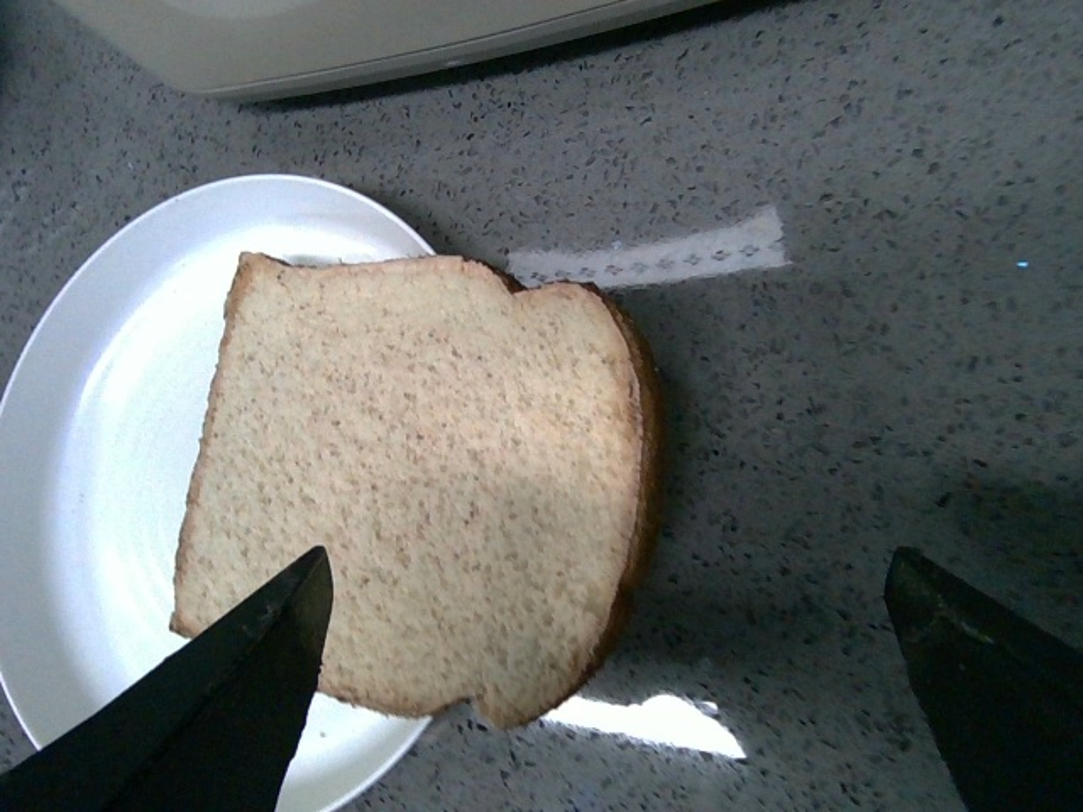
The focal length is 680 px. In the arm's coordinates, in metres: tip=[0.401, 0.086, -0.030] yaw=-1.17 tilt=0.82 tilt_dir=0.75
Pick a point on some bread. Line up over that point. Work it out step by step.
Bread: at (425, 491)
Going straight down, the gripper lands at: (633, 568)
Offset right in the image ≈ -0.049 m
Offset up in the image ≈ 0.016 m
Image right, in the arm's axes = (cos(yaw), sin(yaw)) = (cos(-1.17), sin(-1.17)) = (0.390, -0.921)
Image up, in the arm's axes = (-sin(yaw), cos(yaw)) = (0.921, 0.390)
Move = offset right × image right + offset up × image up = -0.049 × (0.390, -0.921) + 0.016 × (0.921, 0.390) = (-0.004, 0.051) m
New position = tip + move = (0.401, 0.086) + (-0.004, 0.051) = (0.397, 0.137) m
Distance to move = √((-0.004)² + 0.051²) = 0.051 m
Lined up before moving (within 0.02 m)? 0.051 ≥ 0.02, so no
